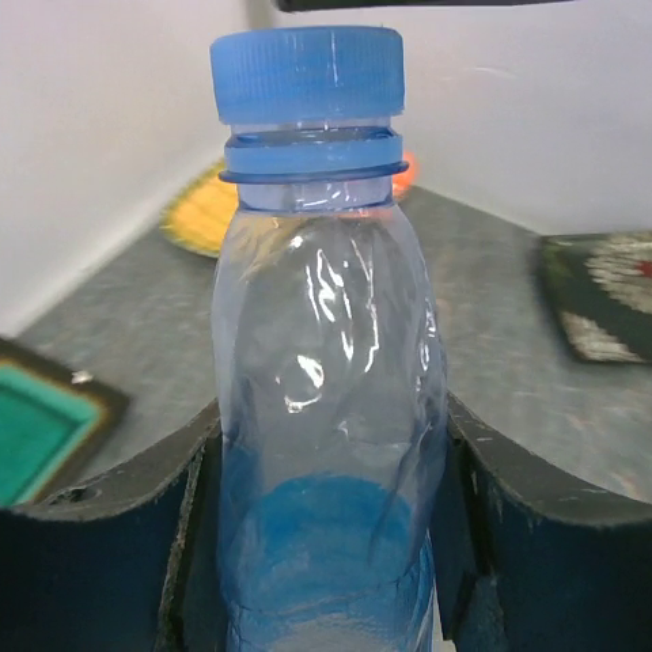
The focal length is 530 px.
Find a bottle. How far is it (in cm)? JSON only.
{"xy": [330, 356], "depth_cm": 8.7}
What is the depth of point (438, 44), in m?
0.67
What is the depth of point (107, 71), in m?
0.62
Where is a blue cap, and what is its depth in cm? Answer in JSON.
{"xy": [298, 74], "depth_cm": 7.6}
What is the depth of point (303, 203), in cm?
8.5
